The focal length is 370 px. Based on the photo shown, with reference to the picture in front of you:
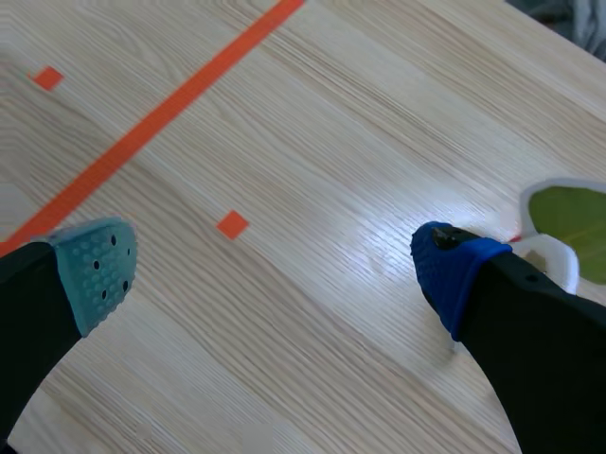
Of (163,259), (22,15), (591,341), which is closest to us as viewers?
(591,341)

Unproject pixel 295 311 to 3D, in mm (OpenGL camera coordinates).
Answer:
(-10, -67, -289)

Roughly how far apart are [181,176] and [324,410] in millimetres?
218

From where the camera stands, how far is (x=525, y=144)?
1.180ft

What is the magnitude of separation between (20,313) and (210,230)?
0.227 m

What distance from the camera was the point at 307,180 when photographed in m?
0.325

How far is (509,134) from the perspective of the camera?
361 millimetres

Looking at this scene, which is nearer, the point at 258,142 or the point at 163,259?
the point at 163,259

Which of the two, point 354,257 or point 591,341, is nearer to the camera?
point 591,341

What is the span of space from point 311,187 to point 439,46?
0.713 feet

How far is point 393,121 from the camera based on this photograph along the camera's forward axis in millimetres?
353

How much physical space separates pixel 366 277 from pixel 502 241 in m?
0.129

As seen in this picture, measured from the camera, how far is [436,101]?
0.365 metres

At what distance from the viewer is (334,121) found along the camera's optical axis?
34.7 centimetres

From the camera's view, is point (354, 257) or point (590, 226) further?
point (590, 226)

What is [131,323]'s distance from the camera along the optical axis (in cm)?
27.4

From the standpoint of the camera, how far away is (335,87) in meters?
0.359

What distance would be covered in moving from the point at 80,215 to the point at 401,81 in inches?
12.51

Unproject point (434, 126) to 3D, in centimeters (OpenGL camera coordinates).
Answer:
(12.1, 9.5, -35.6)

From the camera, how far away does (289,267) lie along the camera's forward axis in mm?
300

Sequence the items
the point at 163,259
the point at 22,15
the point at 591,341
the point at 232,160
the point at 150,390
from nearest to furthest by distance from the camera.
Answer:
the point at 591,341 < the point at 150,390 < the point at 163,259 < the point at 232,160 < the point at 22,15

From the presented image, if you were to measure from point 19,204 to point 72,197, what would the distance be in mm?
40

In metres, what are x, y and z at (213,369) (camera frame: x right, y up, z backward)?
(-0.070, -0.106, -0.270)
